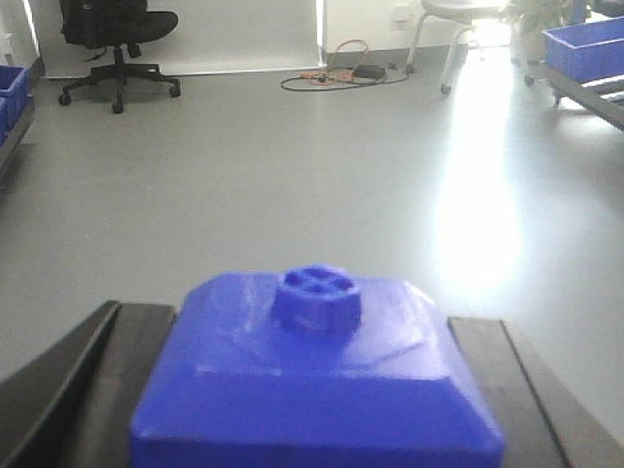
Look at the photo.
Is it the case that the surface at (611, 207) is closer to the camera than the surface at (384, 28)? Yes.
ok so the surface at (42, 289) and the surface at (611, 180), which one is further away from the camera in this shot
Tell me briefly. The surface at (611, 180) is more distant.
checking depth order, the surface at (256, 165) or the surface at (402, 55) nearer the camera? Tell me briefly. The surface at (256, 165) is nearer the lens.
